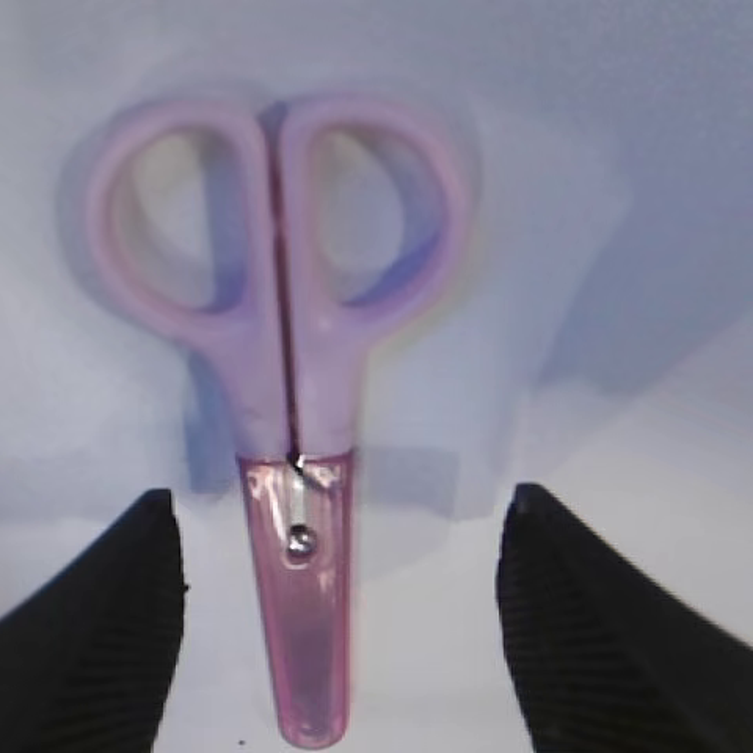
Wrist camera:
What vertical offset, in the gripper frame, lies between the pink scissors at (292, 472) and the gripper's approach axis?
Up: 0.1 inches

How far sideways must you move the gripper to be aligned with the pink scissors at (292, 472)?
Left: 0.3 inches

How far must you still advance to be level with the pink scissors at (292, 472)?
0.2 inches

